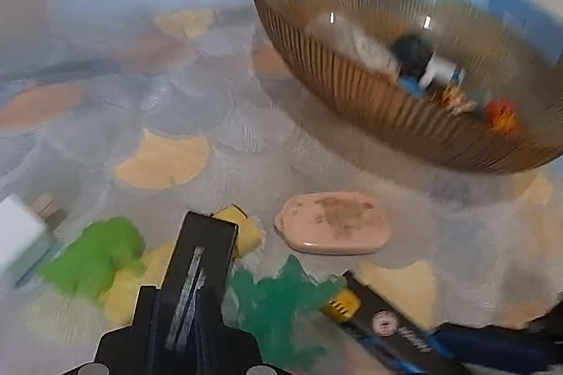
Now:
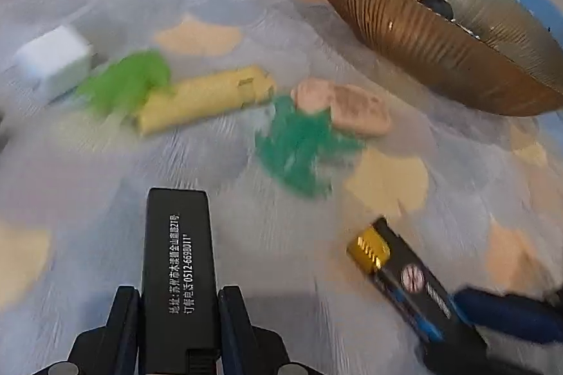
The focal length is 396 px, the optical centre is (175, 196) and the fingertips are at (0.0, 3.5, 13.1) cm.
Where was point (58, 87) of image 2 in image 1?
[21, 266]
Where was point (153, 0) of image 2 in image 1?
[106, 123]
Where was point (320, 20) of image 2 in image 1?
[292, 99]
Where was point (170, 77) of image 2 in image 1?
[138, 249]
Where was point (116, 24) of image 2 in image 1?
[70, 169]
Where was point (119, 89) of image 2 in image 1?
[83, 275]
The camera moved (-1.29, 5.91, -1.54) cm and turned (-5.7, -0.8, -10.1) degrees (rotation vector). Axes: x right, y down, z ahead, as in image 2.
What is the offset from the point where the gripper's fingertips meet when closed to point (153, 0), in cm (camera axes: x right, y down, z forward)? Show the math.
Same point in image 1: (106, 123)
Lens distortion: too large to triangulate
Depth ≈ 24.8 cm
Right of the camera ≈ -1.5 cm
Down from the camera ≈ -13.4 cm
From the fingertips = (right, down, depth) − fingertips = (-1.5, -13.4, 24.8) − (0.0, 3.5, 13.1) = (-1.5, -16.9, 11.7) cm
Between the fingers? no
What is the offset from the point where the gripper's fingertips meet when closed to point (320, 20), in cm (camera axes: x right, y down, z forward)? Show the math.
Same point in image 1: (292, 99)
Lens distortion: too large to triangulate
Depth ≈ 27.0 cm
Right of the camera ≈ 11.2 cm
Down from the camera ≈ -13.6 cm
From the fingertips = (right, down, depth) − fingertips = (11.2, -13.6, 27.0) − (0.0, 3.5, 13.1) = (11.2, -17.1, 13.9) cm
Between the fingers? no
